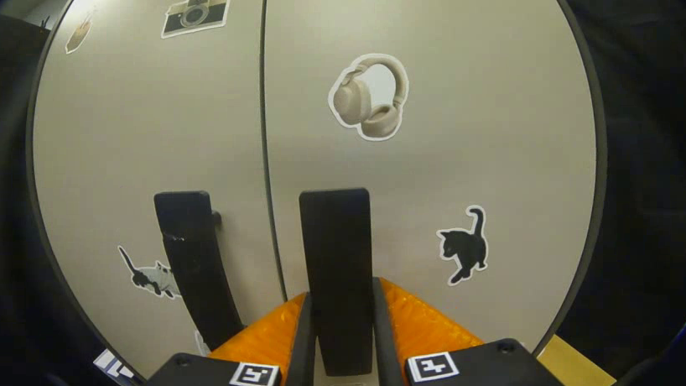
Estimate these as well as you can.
Query: I want to know how far the spot at <280, 313> is from the spot at <273, 295>. Answer in millimetres. Roughly is fine.
Result: 46 millimeters
Query: need distance the spot at <470, 189> to the spot at <203, 101>
Answer in millimetres. Roughly is fine.
Result: 177 millimeters
Query: Which would the camera see as farther away: the spot at <273, 295> or the spot at <280, 313>?
Result: the spot at <273, 295>
Query: I need to know if the spot at <388, 56> is closer than 100 millimeters to the camera. Write 1 for yes and 0 for no.
Result: 0
